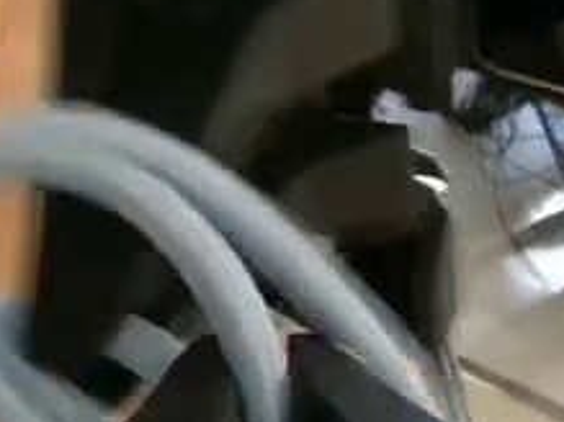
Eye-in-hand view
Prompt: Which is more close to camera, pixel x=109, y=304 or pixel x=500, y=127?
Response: Pixel x=109, y=304.

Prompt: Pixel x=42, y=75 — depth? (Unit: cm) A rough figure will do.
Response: 46 centimeters.

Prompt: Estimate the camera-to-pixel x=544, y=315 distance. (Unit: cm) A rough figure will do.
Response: 316 centimeters.

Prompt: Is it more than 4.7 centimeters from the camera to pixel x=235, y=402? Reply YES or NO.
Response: YES.

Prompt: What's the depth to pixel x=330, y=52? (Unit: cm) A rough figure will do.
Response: 14 centimeters.

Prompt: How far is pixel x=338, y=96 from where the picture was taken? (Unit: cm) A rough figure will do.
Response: 17 centimeters.

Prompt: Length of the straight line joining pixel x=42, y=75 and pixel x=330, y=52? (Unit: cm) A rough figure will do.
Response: 35 centimeters.

